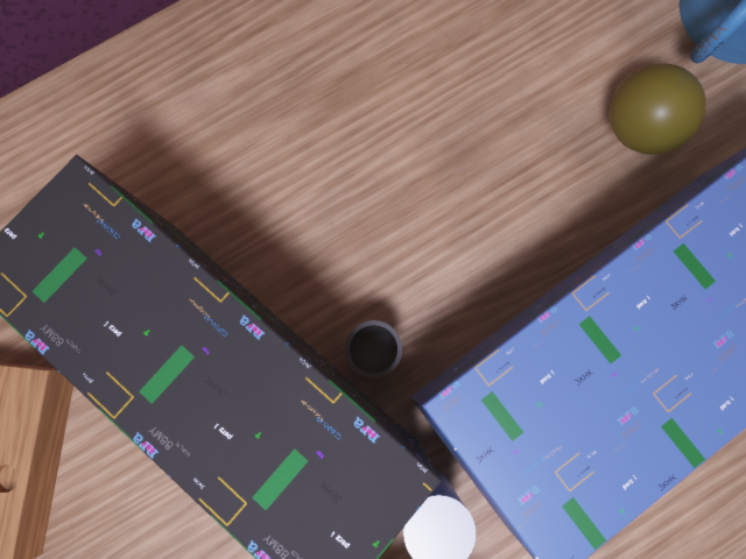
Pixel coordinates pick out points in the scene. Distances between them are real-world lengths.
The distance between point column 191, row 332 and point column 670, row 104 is 0.306 m.
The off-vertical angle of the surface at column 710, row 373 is 90 deg.
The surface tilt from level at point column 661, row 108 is 30 deg.
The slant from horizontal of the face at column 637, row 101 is 48 deg.
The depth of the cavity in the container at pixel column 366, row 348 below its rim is 0.041 m.
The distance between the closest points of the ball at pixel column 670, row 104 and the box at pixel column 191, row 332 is 0.234 m.
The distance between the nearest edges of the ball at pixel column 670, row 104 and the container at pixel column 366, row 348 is 0.195 m.
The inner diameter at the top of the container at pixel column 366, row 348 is 0.028 m.
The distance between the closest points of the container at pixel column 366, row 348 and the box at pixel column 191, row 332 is 0.008 m.
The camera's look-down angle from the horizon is 81 deg.
